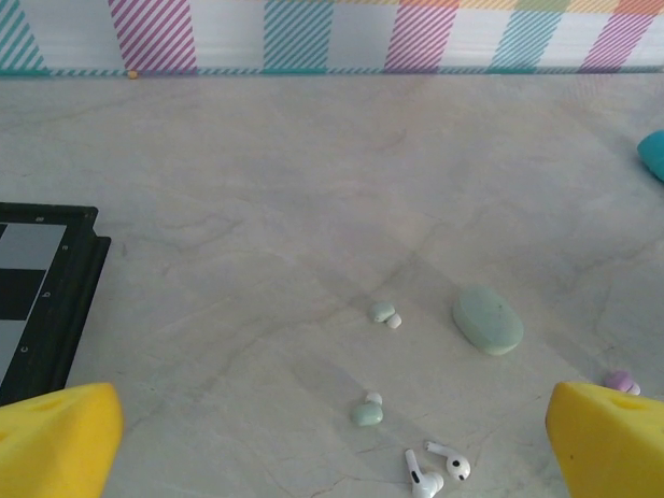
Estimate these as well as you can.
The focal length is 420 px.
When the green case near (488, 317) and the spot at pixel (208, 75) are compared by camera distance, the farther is the spot at pixel (208, 75).
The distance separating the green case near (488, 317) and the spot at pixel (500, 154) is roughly 0.257 metres.
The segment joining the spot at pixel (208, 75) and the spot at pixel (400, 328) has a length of 0.409 metres.
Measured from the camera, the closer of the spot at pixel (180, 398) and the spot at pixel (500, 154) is the spot at pixel (180, 398).
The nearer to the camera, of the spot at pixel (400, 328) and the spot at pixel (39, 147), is the spot at pixel (400, 328).
